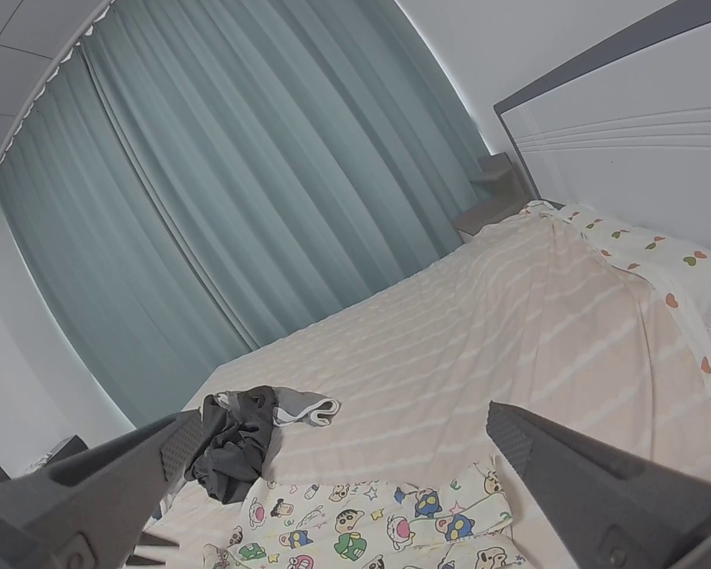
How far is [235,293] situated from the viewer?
1.74 meters

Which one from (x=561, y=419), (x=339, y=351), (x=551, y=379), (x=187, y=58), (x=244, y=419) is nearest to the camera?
(x=561, y=419)

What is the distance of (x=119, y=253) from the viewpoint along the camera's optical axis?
5.531 ft

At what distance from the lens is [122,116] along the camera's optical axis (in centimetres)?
139.2

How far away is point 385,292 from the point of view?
1370 mm

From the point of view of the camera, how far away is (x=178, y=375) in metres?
1.98

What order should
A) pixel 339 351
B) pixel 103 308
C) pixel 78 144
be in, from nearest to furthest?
pixel 339 351, pixel 78 144, pixel 103 308

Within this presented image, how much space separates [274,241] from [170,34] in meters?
1.43

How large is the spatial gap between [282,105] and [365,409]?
4.778 ft

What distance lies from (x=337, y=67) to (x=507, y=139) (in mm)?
912

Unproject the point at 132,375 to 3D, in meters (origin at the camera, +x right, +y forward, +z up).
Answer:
(-1.756, 2.012, -0.752)

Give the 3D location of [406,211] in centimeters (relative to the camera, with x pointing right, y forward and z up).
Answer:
(27.2, 155.2, 37.9)

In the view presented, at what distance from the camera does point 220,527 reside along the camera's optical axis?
0.55 meters

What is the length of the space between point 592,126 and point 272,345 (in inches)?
61.87

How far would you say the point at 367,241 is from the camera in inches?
63.28

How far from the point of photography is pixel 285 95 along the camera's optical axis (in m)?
1.37

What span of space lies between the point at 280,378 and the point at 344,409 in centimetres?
48.0

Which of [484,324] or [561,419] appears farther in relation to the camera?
[484,324]

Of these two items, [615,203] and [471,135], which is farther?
[471,135]

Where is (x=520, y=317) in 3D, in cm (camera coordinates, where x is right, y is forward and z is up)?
(32.2, 55.6, -6.6)

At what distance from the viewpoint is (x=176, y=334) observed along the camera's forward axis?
73.18 inches

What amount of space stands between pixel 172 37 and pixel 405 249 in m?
1.87

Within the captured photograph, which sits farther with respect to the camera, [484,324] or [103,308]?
[103,308]
